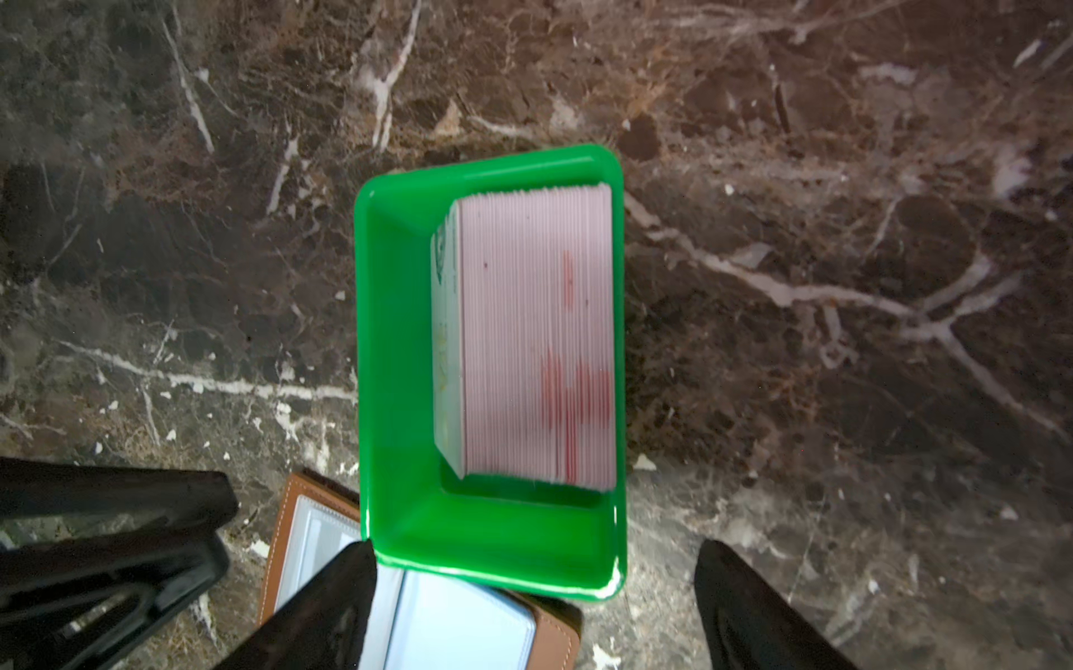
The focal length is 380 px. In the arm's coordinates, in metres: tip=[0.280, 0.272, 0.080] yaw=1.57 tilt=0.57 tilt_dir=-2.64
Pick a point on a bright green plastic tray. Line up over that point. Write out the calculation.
Bright green plastic tray: at (501, 531)
Going straight down, the gripper lands at: (574, 482)
Gap right in the picture ~ -0.025 m
Gap up in the picture ~ -0.014 m
Picture right, in the arm's axes = (cos(yaw), sin(yaw)) = (cos(1.57), sin(1.57)) = (0.001, 1.000)
Picture up, in the arm's axes = (-sin(yaw), cos(yaw)) = (-1.000, 0.001)
Move = gap right * picture right + gap up * picture up = -0.025 * (0.001, 1.000) + (-0.014) * (-1.000, 0.001) = (0.014, -0.025) m
New position = tip + move = (0.280, 0.272) + (0.014, -0.025) = (0.294, 0.247) m
Distance to move = sqrt(0.014**2 + (-0.025)**2) = 0.029 m
Lined up already (within 0.02 m)? 0.029 >= 0.02, so no
